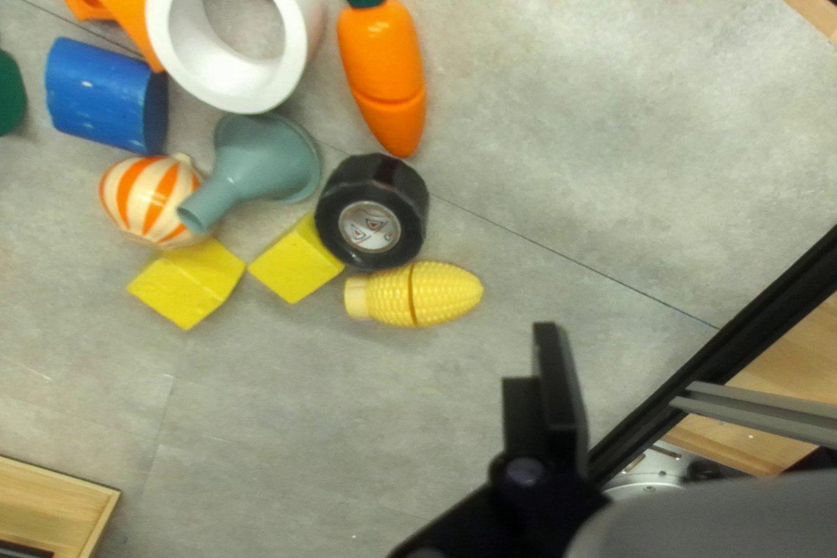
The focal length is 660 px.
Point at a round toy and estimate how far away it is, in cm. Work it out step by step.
Pixel: (144, 194)
Edge pixels: (147, 157), (153, 244)
Apparent size = √((153 - 147)² + (244 - 157)²) = 87 px
True size ≈ 4.1 cm
Distance = focal length · true size / apparent size = 660 · 4.1 / 87 = 31.1 cm
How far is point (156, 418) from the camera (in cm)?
49.3
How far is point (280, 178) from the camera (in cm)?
33.0
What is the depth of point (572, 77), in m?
0.310
